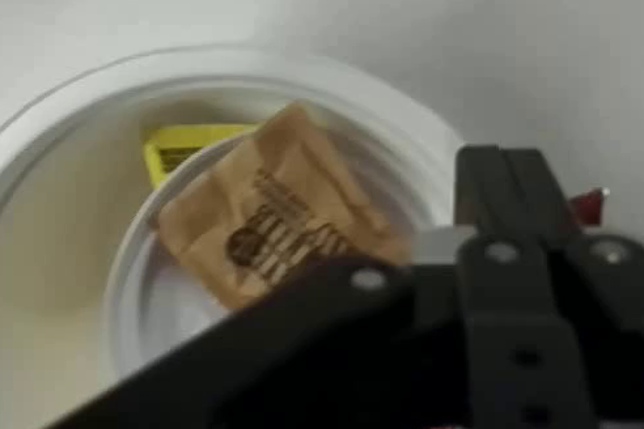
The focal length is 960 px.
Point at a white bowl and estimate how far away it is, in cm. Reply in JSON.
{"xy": [33, 297], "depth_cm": 25.5}
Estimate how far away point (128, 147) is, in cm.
25.4
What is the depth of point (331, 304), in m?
0.115
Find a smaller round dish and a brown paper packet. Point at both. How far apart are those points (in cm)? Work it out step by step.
Smaller round dish: at (172, 318), depth ≈ 23.8 cm
Brown paper packet: at (275, 220), depth ≈ 23.3 cm
Offset across the image ≈ 3.6 cm
Depth offset = 23.8 - 23.3 = 0.5 cm
Total distance = sqrt(offset across the image^2 + depth offset^2) = sqrt(3.6^2 + 0.5^2) = 3.6 cm
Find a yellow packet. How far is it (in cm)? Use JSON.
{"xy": [177, 141], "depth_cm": 25.0}
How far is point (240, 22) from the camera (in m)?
0.270
